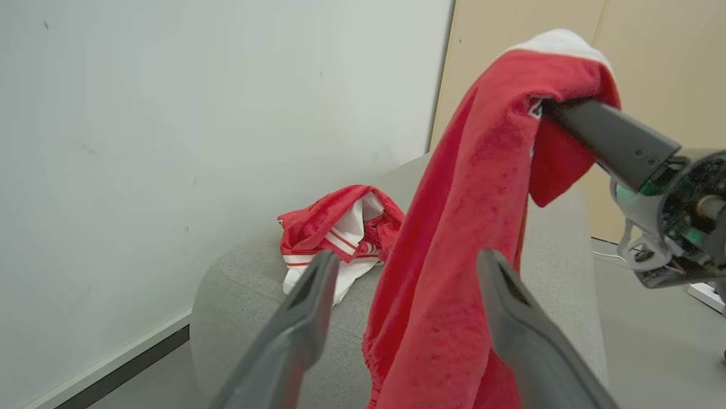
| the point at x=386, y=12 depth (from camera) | 44.4 inches |
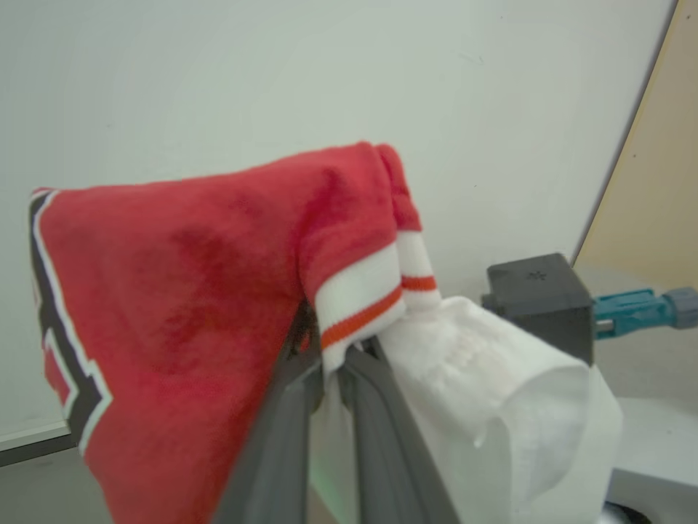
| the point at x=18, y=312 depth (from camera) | 19.9 inches |
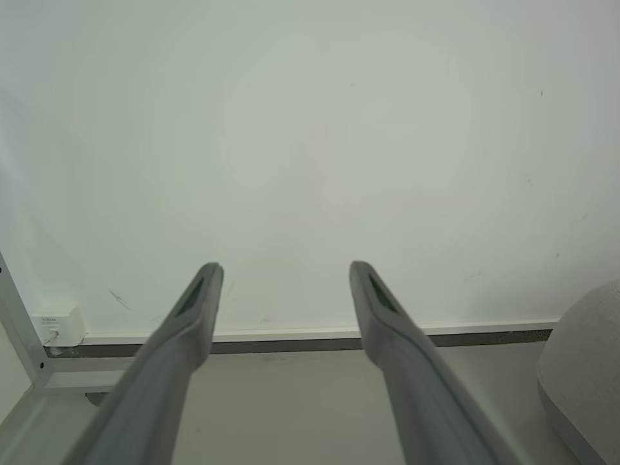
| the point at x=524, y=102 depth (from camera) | 24.2 inches |
